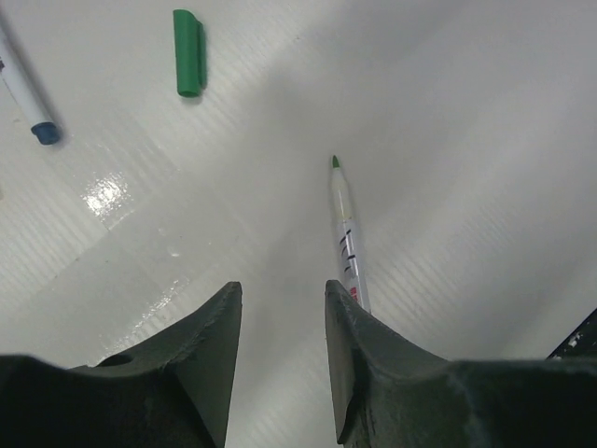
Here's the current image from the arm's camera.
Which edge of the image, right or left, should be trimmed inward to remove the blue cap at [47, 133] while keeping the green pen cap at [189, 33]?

left

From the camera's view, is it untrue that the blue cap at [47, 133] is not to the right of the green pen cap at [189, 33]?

no

